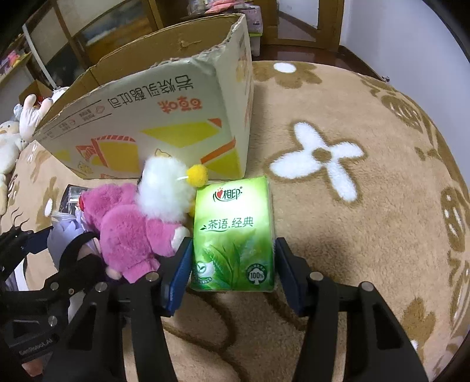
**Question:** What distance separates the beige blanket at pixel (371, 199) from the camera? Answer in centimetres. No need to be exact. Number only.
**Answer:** 13

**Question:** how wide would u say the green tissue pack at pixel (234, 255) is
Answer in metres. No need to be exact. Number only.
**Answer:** 0.05

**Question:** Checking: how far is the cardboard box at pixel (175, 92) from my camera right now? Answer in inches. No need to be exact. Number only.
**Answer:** 3

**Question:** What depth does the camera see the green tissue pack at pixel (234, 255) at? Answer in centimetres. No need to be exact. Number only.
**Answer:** 10

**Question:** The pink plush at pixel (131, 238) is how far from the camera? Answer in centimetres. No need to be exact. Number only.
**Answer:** 11

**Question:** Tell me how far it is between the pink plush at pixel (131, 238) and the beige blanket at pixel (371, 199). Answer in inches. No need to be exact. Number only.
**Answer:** 8

